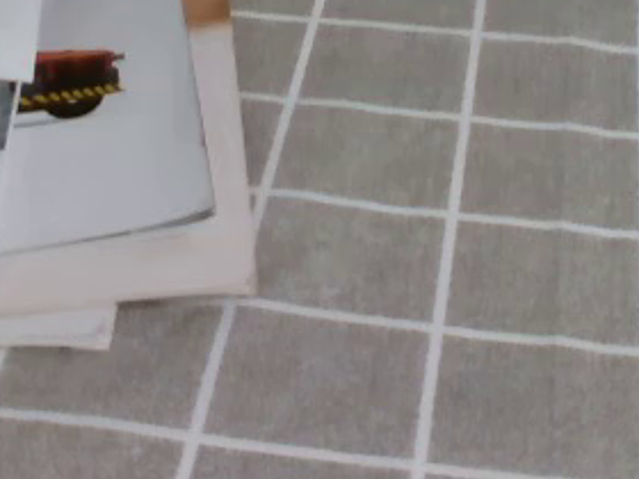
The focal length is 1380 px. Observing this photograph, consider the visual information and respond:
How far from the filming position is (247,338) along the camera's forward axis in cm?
28.7

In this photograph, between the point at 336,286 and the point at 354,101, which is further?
the point at 354,101

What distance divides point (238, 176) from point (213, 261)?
27 mm

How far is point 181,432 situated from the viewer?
0.271m

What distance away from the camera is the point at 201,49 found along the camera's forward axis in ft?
1.146

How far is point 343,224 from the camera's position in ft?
1.017

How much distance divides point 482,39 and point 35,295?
0.137 m

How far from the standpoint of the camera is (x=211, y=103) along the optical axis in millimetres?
334

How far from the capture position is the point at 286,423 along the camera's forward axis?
0.893 ft

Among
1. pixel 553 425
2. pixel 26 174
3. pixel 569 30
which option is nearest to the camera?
pixel 553 425

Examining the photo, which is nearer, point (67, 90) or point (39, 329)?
point (39, 329)

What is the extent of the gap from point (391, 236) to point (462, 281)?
0.020 metres

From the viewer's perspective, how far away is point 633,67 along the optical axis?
0.349 meters

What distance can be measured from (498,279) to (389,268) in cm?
2.4

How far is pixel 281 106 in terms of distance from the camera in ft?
1.112

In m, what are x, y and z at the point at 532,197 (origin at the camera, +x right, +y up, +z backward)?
(0.049, 0.010, -0.316)

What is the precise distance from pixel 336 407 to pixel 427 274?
4.1cm

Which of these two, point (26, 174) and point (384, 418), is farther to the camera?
point (26, 174)

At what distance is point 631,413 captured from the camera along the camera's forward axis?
0.895 ft

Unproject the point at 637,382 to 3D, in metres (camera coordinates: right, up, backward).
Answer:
(0.064, -0.029, -0.278)

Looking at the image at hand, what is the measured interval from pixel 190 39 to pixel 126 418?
0.116 meters

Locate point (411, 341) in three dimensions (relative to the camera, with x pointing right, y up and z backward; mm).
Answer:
(19, -21, -286)

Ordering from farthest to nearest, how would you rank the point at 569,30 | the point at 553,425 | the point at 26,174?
1. the point at 569,30
2. the point at 26,174
3. the point at 553,425
